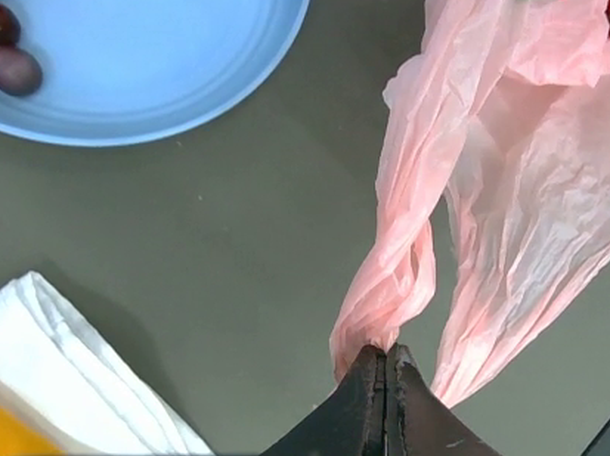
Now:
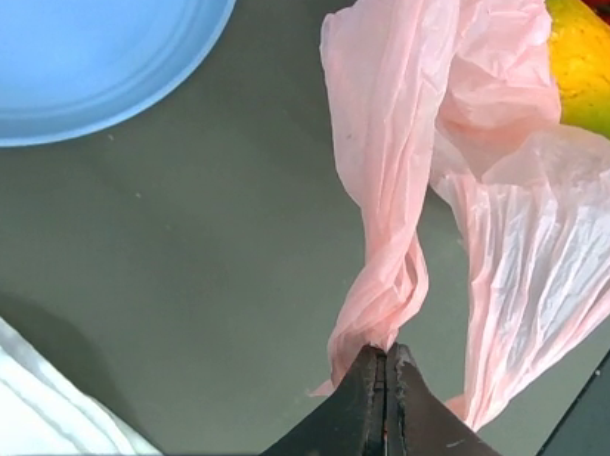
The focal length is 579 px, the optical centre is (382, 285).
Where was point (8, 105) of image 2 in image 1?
[90, 109]
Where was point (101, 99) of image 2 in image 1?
[173, 107]
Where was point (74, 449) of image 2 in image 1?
[125, 431]
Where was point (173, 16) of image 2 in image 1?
[243, 34]
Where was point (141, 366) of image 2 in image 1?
[191, 358]
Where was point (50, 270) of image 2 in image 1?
[116, 262]
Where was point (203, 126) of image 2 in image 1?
[263, 136]
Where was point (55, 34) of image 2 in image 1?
[136, 47]
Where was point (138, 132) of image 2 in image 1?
[204, 139]
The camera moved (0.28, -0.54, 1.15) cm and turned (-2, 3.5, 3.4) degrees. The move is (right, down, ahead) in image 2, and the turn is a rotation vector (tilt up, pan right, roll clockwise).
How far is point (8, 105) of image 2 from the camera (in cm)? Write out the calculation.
Match in image 1: (90, 109)
Lens distortion: too large to triangulate
Depth by eye ~ 23.9 cm
